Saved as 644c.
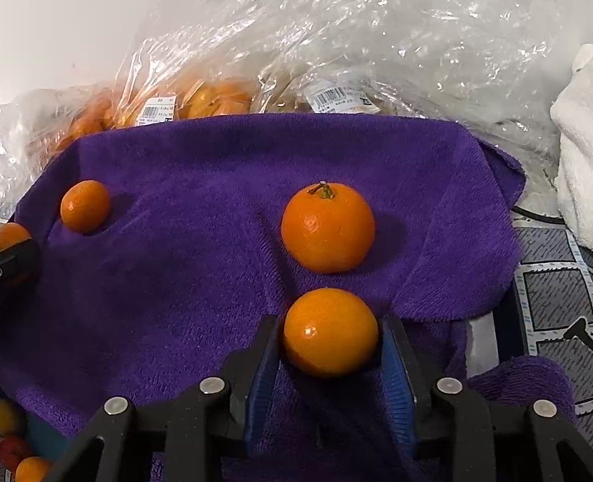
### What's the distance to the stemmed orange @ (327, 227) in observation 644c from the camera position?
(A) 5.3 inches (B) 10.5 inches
(A) 5.3 inches

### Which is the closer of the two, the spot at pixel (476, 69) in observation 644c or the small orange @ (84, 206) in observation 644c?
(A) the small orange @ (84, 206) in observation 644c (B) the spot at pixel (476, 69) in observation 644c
(A) the small orange @ (84, 206) in observation 644c

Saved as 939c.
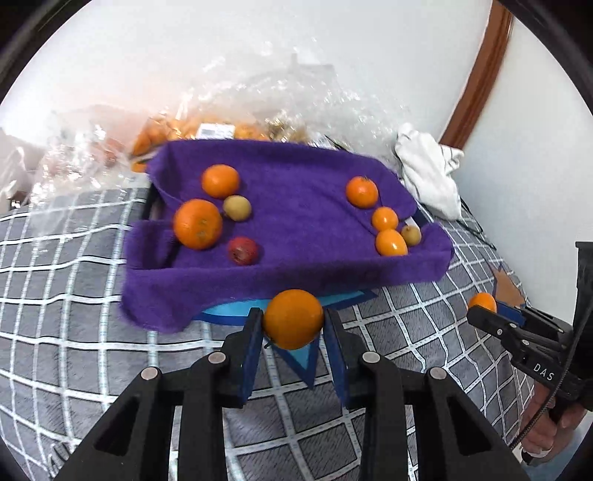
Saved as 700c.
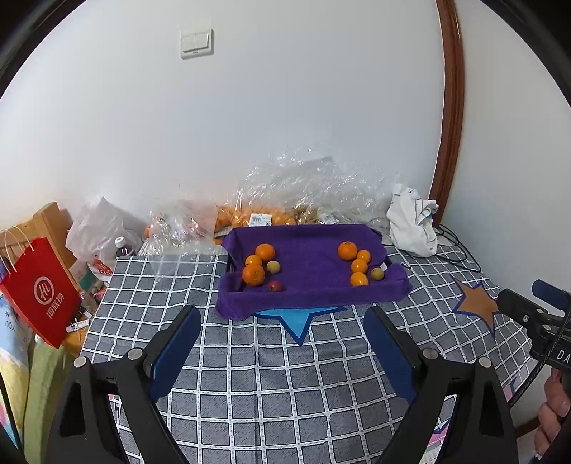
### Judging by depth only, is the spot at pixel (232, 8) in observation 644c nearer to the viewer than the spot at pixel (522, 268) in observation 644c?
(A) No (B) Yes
(A) No

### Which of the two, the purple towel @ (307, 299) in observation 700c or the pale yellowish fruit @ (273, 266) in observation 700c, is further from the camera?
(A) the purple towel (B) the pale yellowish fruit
(B) the pale yellowish fruit

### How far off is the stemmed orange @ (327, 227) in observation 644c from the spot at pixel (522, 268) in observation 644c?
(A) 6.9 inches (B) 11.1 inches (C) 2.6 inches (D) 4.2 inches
(D) 4.2 inches

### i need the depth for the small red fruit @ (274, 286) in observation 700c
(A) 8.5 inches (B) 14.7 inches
(B) 14.7 inches

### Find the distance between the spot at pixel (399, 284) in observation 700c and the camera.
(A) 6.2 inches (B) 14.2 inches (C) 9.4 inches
(B) 14.2 inches

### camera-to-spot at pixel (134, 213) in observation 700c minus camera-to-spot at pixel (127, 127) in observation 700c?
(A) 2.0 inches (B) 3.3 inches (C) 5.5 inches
(C) 5.5 inches

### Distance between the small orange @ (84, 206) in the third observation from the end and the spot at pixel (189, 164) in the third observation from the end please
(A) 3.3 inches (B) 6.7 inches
(A) 3.3 inches

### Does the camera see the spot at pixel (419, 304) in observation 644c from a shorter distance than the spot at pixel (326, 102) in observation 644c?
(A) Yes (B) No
(A) Yes

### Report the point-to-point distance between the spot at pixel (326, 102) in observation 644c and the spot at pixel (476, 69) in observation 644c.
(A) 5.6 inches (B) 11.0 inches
(A) 5.6 inches

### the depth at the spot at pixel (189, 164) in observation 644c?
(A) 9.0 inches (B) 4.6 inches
(A) 9.0 inches

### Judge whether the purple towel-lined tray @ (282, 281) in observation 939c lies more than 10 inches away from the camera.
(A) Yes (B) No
(B) No

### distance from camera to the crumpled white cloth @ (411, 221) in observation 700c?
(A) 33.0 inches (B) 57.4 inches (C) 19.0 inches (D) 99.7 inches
(C) 19.0 inches

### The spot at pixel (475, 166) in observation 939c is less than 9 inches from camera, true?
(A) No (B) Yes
(A) No

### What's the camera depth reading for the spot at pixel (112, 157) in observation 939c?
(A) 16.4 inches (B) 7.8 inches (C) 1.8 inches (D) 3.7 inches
(B) 7.8 inches

